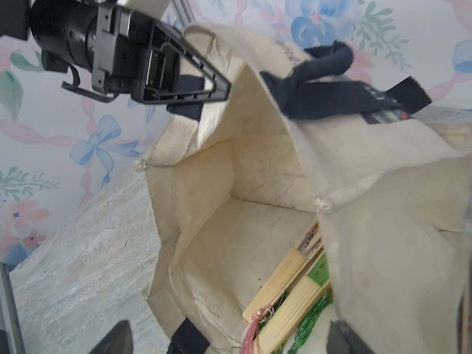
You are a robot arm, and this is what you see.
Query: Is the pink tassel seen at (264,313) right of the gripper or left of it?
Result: Right.
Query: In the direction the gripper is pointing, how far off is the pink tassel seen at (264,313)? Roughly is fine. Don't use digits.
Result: One hundred sixty-two millimetres.
